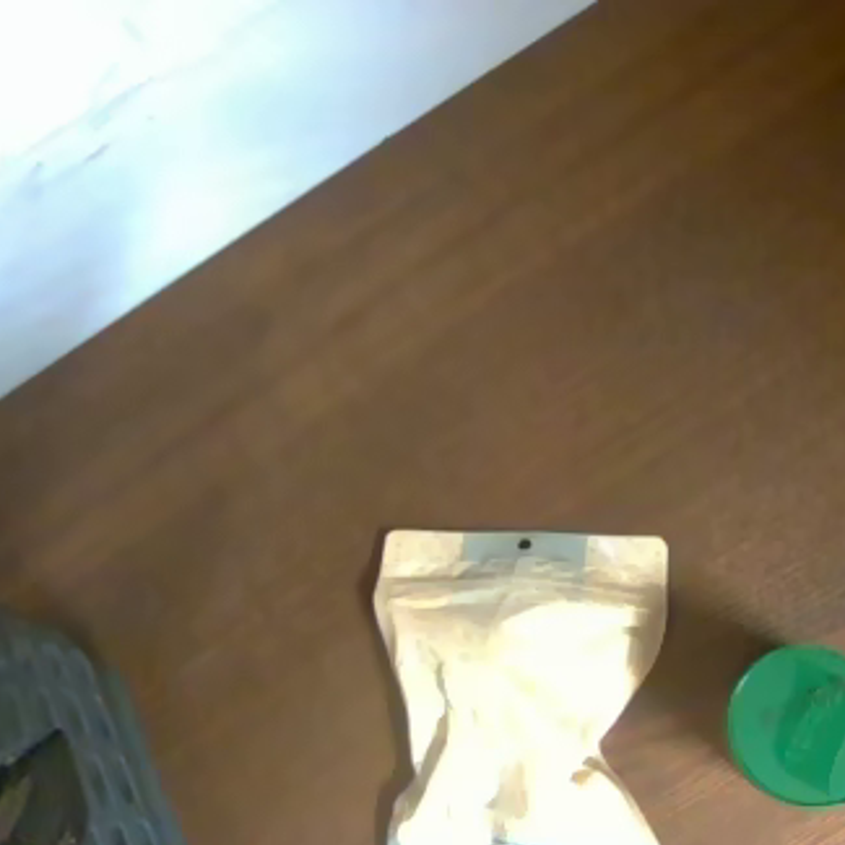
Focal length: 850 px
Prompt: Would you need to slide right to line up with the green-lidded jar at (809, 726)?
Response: Yes

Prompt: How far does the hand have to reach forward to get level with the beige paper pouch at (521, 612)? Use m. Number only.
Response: 0.289

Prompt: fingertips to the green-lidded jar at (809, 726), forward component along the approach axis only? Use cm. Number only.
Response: 20.0

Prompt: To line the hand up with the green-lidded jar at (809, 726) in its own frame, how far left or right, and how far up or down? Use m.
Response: right by 0.115; down by 0.171

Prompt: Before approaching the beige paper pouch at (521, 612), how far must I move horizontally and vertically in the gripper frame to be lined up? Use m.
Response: left by 0.006; down by 0.176

